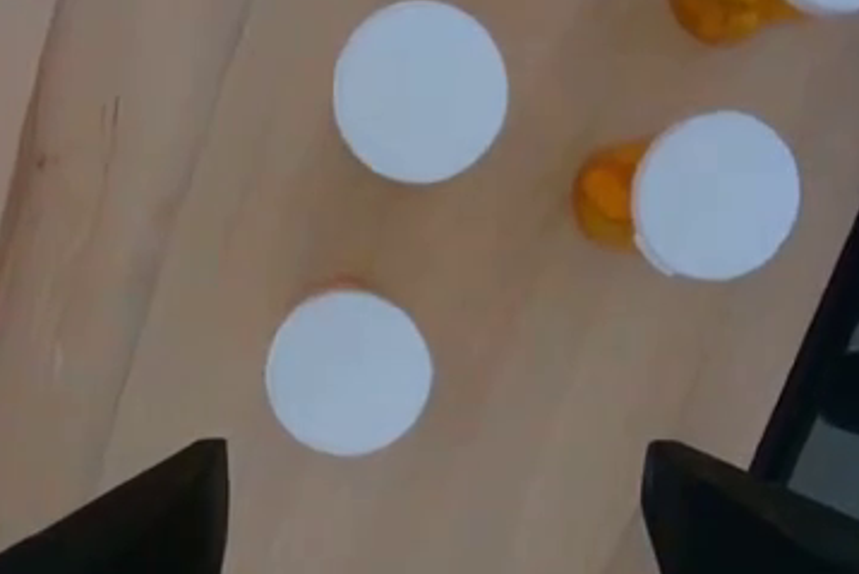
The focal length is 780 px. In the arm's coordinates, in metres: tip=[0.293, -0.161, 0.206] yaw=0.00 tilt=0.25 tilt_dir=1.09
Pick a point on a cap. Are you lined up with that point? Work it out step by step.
Cap: at (351, 373)
Where the gripper would land: (371, 364)
Gap right in the picture ~ -0.005 m
Gap up in the picture ~ -0.002 m
Picture right, in the arm's axes = (cos(yaw), sin(yaw)) = (cos(0.00), sin(0.00)) = (1.000, 0.000)
Picture up, in the arm's axes = (-sin(yaw), cos(yaw)) = (0.000, 1.000)
Move = gap right * picture right + gap up * picture up = -0.005 * (1.000, 0.000) + (-0.002) * (0.000, 1.000) = (-0.005, -0.002) m
New position = tip + move = (0.293, -0.161) + (-0.005, -0.002) = (0.288, -0.163) m
Length of the move = sqrt((-0.005)**2 + (-0.002)**2) = 0.005 m
Lined up (within 0.02 m)? 0.005 < 0.02, so yes
